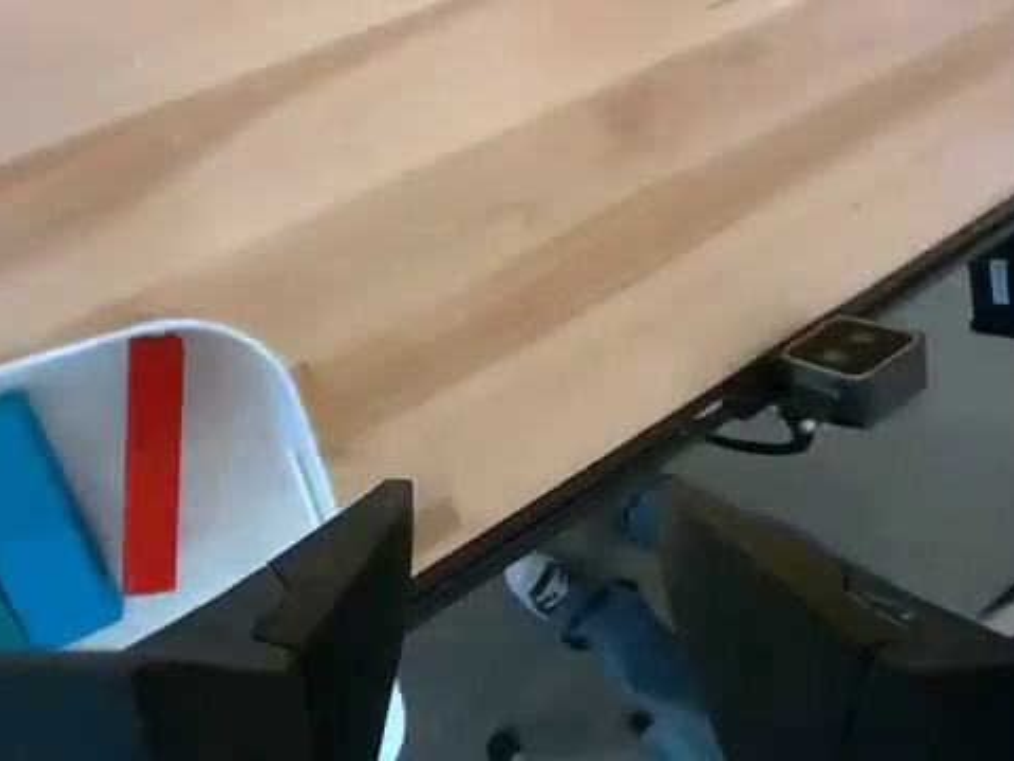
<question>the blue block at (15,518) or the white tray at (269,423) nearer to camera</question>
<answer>The blue block.</answer>
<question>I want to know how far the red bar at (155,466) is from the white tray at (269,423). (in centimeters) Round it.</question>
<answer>4 centimeters.</answer>
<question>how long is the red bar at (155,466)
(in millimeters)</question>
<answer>87 millimeters.</answer>
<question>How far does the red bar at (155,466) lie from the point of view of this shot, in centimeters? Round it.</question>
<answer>22 centimeters.</answer>
